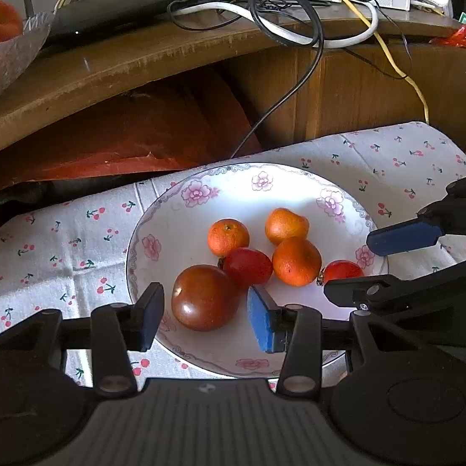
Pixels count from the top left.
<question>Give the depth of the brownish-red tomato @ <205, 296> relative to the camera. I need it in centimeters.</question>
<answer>approximately 18 cm</answer>
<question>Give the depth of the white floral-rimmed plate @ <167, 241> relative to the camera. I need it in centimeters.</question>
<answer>approximately 24 cm</answer>
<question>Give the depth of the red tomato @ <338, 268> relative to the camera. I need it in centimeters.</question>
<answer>approximately 19 cm</answer>
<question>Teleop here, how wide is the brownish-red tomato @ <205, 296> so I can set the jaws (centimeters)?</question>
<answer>approximately 4 cm</answer>
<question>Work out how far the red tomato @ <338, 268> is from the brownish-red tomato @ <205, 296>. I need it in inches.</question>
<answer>approximately 3 in</answer>
